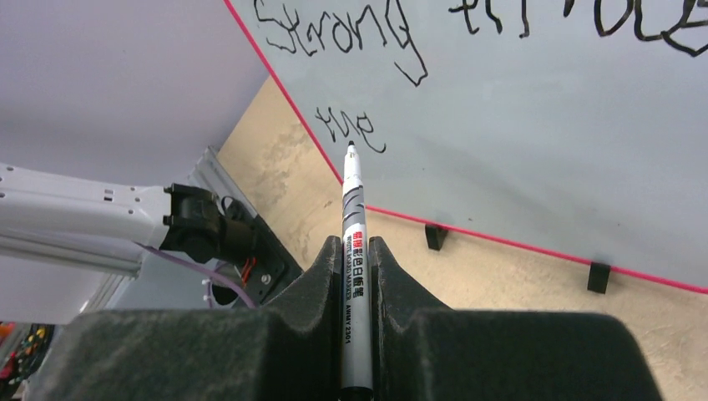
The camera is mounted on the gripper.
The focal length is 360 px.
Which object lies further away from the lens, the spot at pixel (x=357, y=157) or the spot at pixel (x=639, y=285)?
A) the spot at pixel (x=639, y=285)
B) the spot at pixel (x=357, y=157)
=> A
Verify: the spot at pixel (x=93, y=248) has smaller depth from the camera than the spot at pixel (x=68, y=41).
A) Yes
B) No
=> B
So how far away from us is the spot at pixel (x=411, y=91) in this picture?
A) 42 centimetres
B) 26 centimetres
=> B
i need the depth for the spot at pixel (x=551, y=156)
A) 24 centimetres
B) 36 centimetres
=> A
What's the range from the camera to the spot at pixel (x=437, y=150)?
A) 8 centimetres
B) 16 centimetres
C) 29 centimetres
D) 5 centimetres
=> C
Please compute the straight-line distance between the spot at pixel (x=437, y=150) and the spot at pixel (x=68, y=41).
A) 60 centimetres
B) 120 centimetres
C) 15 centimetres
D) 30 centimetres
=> A
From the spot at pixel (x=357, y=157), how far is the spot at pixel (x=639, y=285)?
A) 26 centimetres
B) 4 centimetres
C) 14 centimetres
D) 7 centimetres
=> A
